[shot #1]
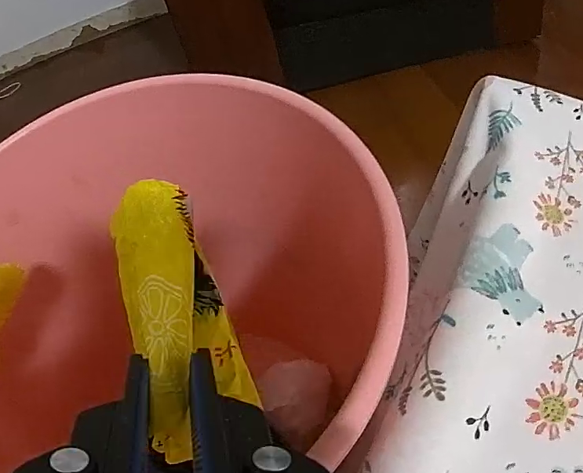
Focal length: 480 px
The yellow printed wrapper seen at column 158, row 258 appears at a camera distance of one hundred thirty-eight millimetres.
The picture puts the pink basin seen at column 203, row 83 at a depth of two hundred twenty-two millimetres.
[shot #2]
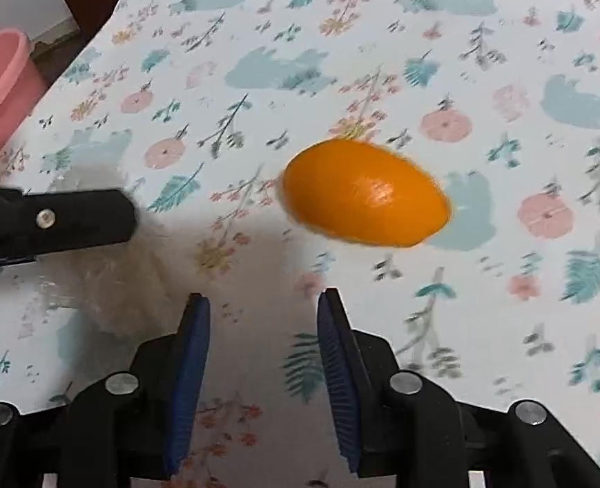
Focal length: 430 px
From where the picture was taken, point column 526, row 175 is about one hundred fifty-nine millimetres away.
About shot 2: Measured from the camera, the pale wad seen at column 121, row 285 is one hundred seventy millimetres away.
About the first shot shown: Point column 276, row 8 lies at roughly eight hundred sixty-five millimetres from the camera.
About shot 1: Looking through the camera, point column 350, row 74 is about one thousand forty-four millimetres away.
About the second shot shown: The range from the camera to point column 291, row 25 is two hundred forty-seven millimetres.
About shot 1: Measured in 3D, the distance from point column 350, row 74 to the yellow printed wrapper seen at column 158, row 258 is nine hundred ninety-three millimetres.
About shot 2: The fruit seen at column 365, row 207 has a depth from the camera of one hundred forty-seven millimetres.
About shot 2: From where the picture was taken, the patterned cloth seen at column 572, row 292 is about one hundred thirty millimetres away.
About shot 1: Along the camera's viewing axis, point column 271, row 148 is two hundred twenty-three millimetres out.
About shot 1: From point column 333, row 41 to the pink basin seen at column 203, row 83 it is eight hundred twenty-eight millimetres.
